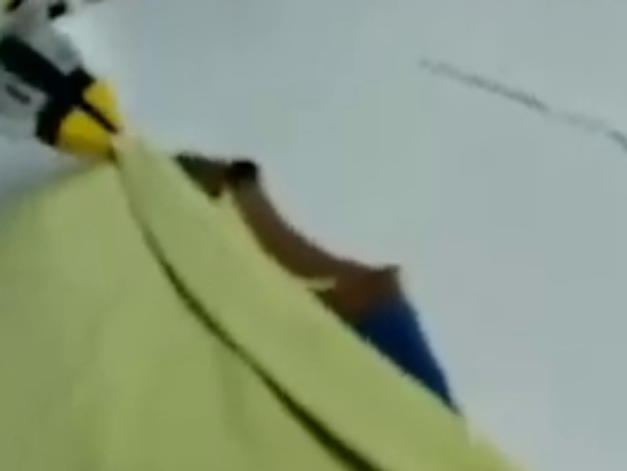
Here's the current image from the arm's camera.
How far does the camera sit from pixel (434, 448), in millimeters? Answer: about 121mm
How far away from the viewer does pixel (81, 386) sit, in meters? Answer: about 0.17m
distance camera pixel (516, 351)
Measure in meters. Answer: about 0.16m
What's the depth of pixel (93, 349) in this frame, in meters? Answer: about 0.19m
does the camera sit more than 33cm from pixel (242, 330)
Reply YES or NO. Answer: NO
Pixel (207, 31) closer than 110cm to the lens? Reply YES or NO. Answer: YES
